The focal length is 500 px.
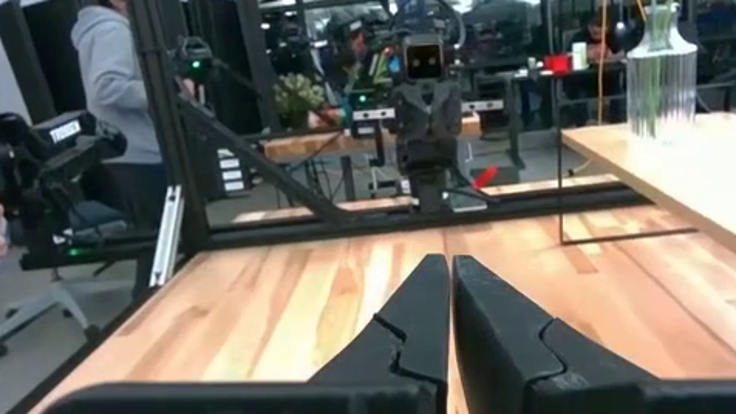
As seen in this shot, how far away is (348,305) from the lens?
55.2 cm

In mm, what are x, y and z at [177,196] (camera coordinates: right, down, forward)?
(-271, -15, 745)

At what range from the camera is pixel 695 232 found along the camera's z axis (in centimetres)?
58.3

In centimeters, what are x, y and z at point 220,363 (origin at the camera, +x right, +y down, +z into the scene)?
(-13.5, 14.5, 48.0)

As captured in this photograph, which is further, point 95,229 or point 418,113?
point 95,229

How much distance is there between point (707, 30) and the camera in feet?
12.943

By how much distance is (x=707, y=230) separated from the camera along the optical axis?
27.3 centimetres

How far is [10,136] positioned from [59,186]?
0.100m

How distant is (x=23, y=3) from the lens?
352.3 centimetres

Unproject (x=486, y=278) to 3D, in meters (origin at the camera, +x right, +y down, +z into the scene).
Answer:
(0.022, 0.013, 0.091)

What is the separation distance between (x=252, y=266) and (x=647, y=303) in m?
0.488

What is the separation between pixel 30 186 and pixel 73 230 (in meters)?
0.099

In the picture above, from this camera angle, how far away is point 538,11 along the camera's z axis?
4198 millimetres

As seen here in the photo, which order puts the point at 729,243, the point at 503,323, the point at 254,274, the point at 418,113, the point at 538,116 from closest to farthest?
1. the point at 503,323
2. the point at 729,243
3. the point at 418,113
4. the point at 254,274
5. the point at 538,116

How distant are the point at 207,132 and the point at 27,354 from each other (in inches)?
83.20

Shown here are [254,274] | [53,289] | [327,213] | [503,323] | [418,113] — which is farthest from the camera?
[53,289]

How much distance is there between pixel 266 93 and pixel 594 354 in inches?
76.60

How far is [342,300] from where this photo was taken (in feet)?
1.858

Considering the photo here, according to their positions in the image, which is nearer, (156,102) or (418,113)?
(418,113)

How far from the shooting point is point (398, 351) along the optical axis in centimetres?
6.5

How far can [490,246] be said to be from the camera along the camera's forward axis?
646 millimetres

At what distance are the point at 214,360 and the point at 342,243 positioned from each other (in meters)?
0.291

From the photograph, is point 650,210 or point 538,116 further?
point 538,116
